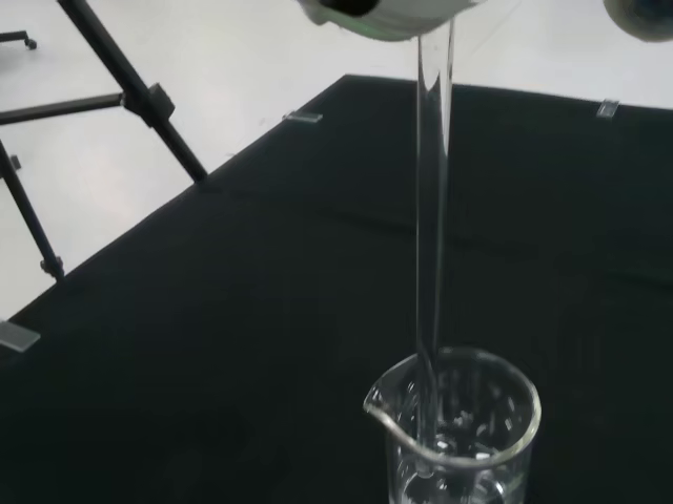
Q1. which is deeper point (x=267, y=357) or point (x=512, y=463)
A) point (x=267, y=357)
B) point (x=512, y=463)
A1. A) point (x=267, y=357)

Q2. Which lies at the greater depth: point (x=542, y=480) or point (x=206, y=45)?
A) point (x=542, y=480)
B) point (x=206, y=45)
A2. B) point (x=206, y=45)

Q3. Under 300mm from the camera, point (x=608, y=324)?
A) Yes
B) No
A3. B) No

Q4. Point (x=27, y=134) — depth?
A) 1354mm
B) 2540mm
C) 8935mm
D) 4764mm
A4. B) 2540mm

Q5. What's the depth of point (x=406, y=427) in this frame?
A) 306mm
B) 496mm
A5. A) 306mm

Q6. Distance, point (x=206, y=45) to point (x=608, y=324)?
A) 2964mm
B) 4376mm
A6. A) 2964mm

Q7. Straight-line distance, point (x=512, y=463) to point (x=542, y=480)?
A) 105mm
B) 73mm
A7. A) 105mm

